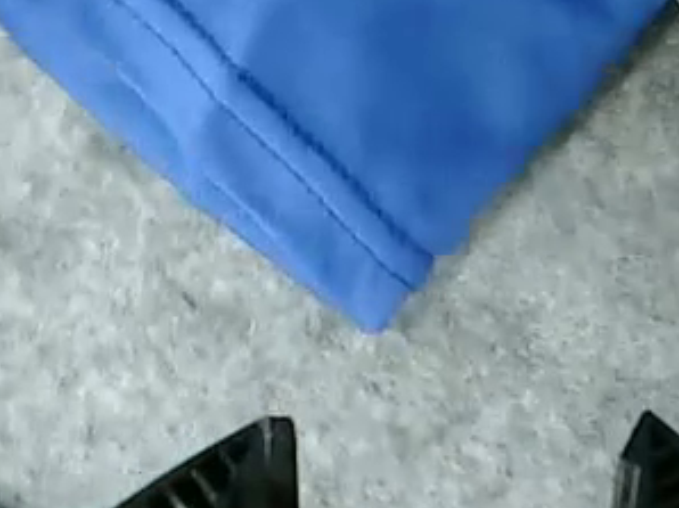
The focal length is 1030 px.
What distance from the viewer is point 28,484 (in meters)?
0.208

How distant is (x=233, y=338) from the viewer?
0.192 m

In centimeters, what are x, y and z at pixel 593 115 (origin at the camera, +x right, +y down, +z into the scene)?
(4.1, -2.3, 17.0)

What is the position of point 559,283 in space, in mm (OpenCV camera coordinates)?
(37, 5, 174)

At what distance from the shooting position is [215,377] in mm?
194

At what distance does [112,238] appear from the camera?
197 mm

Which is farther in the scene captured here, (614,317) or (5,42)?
(5,42)

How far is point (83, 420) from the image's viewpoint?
0.666 ft

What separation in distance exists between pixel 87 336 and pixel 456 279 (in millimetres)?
73

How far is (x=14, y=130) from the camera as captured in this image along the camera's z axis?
20.0cm

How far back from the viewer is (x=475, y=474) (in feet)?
0.597

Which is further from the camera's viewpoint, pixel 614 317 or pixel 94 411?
pixel 94 411

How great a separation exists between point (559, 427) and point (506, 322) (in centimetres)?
2.0

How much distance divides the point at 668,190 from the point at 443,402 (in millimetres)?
52

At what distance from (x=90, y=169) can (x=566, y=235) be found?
0.089 meters

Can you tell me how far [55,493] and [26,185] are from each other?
61 mm

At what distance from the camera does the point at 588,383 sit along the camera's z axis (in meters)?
0.174

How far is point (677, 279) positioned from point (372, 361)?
5.4 centimetres

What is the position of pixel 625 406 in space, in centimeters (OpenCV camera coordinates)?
(4.8, 2.5, 17.3)

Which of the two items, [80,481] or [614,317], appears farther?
[80,481]

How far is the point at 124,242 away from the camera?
0.645 ft
